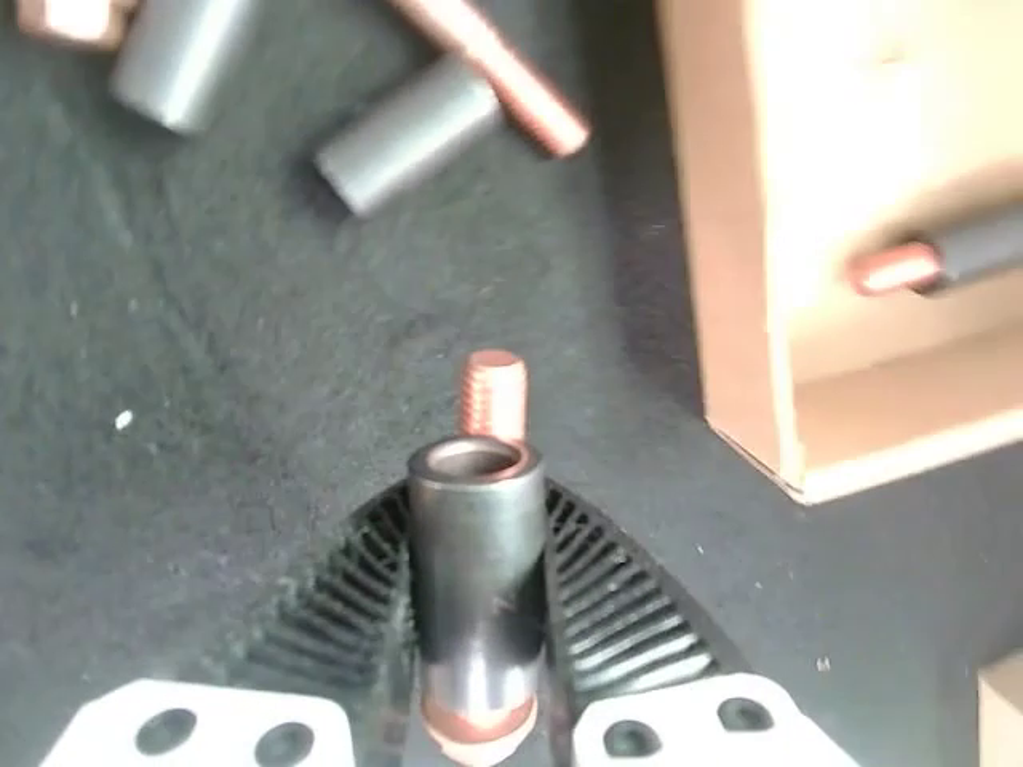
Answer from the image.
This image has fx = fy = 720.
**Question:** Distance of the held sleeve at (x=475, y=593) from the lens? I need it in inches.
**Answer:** 3.9 inches

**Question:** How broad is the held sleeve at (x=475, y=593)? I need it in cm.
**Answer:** 1.9 centimeters

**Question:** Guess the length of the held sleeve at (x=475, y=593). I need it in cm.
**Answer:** 3.9 centimeters

